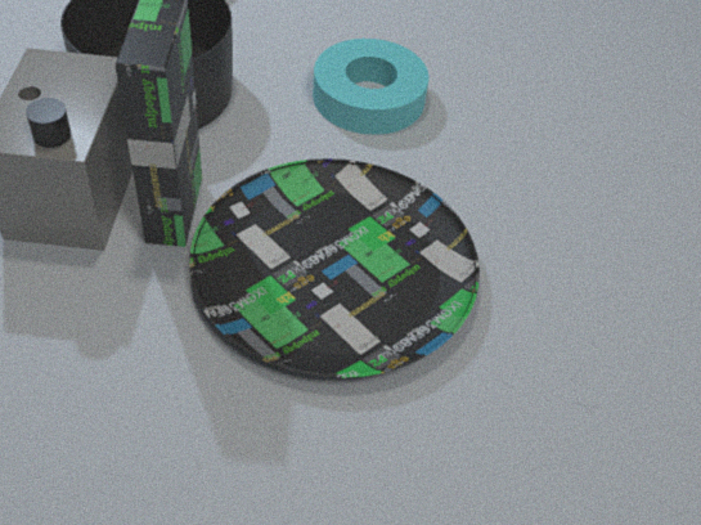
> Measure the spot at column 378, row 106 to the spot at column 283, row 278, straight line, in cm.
Around 13.2 centimetres
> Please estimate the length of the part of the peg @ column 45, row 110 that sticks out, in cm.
Around 1.5 centimetres
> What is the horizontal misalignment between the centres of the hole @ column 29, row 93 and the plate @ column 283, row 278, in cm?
Around 16.5 centimetres
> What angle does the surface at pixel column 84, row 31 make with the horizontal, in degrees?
Around 88 degrees
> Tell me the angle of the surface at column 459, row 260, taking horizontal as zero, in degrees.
Around 23 degrees
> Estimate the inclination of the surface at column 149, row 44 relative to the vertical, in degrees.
Around 90 degrees
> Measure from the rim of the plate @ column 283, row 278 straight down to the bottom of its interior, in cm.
Around 0.8 centimetres
